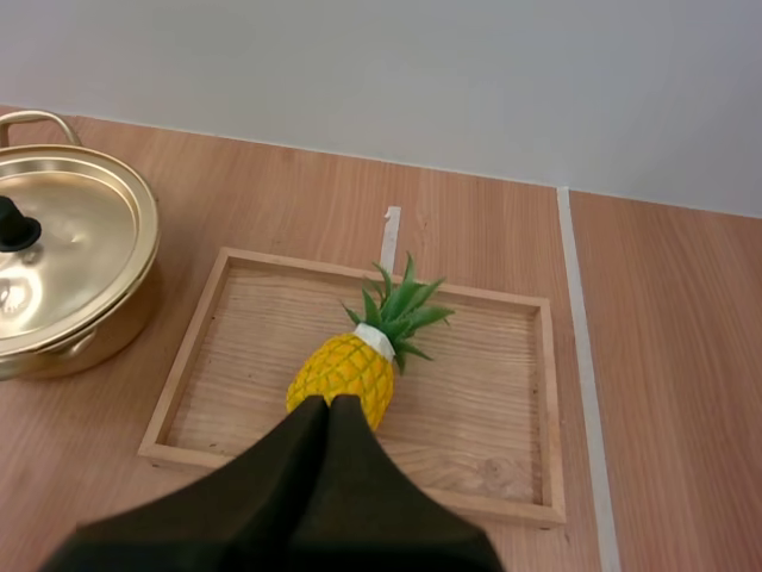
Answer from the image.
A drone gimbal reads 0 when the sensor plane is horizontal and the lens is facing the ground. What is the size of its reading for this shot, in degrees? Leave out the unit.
33
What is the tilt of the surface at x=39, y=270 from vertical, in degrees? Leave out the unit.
81
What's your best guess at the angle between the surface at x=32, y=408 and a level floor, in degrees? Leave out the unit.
0
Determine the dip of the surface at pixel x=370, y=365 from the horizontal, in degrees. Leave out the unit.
29
